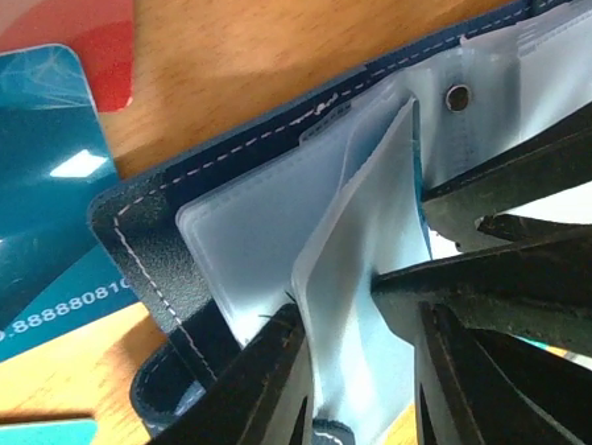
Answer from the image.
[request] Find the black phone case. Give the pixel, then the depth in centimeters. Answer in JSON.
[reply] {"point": null, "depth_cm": null}
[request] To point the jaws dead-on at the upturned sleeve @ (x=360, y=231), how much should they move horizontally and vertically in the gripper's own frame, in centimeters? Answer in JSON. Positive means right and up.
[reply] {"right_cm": -0.1, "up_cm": 0.9}
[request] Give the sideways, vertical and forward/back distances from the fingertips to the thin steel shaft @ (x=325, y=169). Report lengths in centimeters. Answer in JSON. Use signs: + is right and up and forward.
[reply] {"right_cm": null, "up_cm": null, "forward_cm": null}
